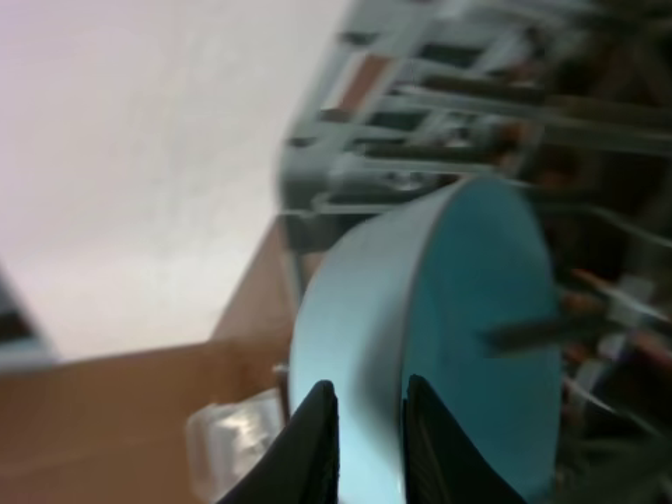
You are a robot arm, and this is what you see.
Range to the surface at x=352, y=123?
Roughly 0.295 m from the viewpoint.
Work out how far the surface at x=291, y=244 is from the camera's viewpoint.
The surface at x=291, y=244 sits about 0.322 m away.
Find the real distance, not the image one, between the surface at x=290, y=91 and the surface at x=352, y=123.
~0.166 m
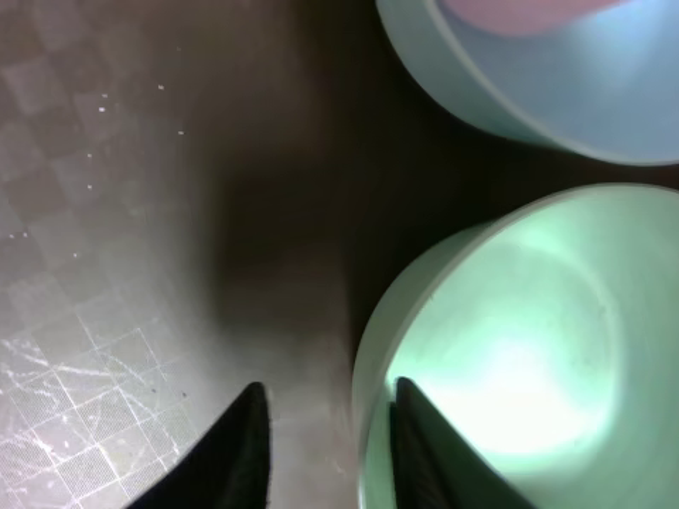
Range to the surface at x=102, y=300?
Roughly 0.125 m from the viewpoint.
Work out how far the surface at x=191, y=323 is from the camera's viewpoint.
The surface at x=191, y=323 sits about 0.131 m away.
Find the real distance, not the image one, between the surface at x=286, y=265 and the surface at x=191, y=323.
~0.032 m
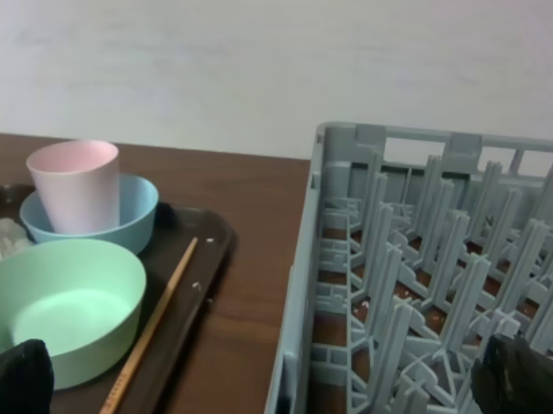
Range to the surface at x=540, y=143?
Roughly 0.418 m from the viewpoint.
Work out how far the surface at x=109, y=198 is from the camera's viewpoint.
The surface at x=109, y=198 sits about 0.375 m away.
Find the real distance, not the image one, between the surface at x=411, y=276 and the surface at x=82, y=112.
~0.510 m
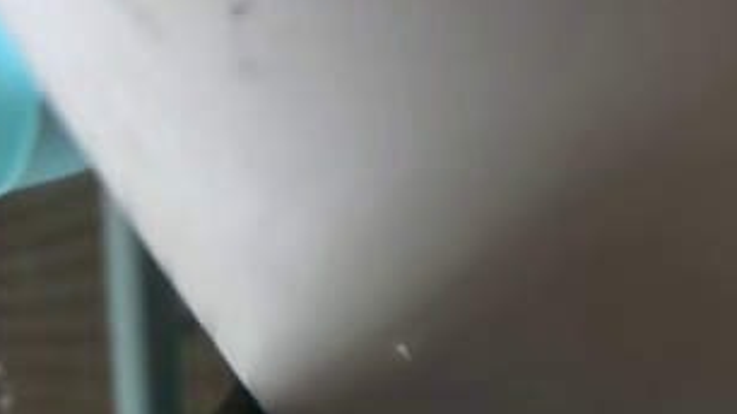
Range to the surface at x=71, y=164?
Roughly 0.360 m from the viewpoint.
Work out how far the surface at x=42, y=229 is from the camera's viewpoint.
The surface at x=42, y=229 sits about 0.430 m away.
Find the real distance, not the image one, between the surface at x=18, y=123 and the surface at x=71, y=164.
~0.063 m
